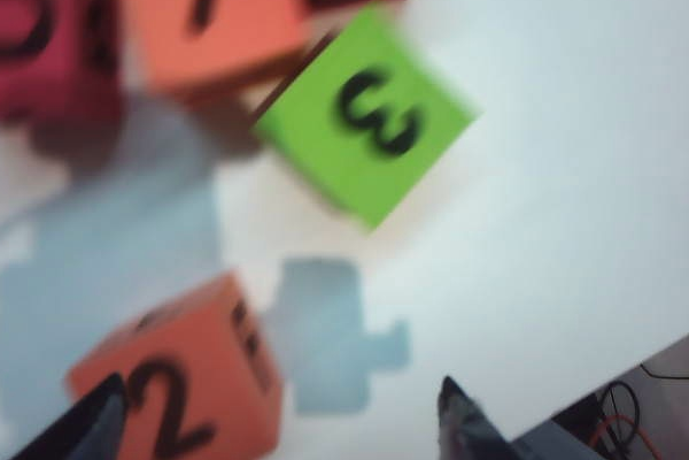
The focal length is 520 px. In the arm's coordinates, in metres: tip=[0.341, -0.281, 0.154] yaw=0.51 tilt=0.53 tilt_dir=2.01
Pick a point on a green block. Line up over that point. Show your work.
Green block: pixel (363, 121)
Where the gripper would land: (296, 285)
Gap right in the image ~ 0.020 m
Gap up in the image ~ 0.060 m
Image right, in the arm's axes = (cos(yaw), sin(yaw)) = (cos(0.51), sin(0.51)) = (0.873, 0.488)
Image up, in the arm's axes = (-sin(yaw), cos(yaw)) = (-0.488, 0.873)
Move = gap right * image right + gap up * image up = 0.020 * (0.873, 0.488) + 0.060 * (-0.488, 0.873) = (-0.012, 0.062) m
Target = tip + move = (0.341, -0.281) + (-0.012, 0.062) = (0.329, -0.219) m
Length of the move = sqrt((-0.012)**2 + 0.062**2) = 0.063 m
Lined up before moving (within 0.02 m)? 0.063 >= 0.02, so no
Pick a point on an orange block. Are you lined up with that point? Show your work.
Orange block: pixel (213, 6)
Where the gripper would land: (296, 285)
Gap right in the image ~ -0.026 m
Gap up in the image ~ 0.093 m
Image right, in the arm's axes = (cos(yaw), sin(yaw)) = (cos(0.51), sin(0.51)) = (0.873, 0.488)
Image up, in the arm's axes = (-sin(yaw), cos(yaw)) = (-0.488, 0.873)
Move = gap right * image right + gap up * image up = -0.026 * (0.873, 0.488) + 0.093 * (-0.488, 0.873) = (-0.068, 0.069) m
Target = tip + move = (0.341, -0.281) + (-0.068, 0.069) = (0.273, -0.212) m
Length of the move = sqrt((-0.068)**2 + 0.069**2) = 0.097 m
Lined up (within 0.02 m)? 0.097 >= 0.02, so no
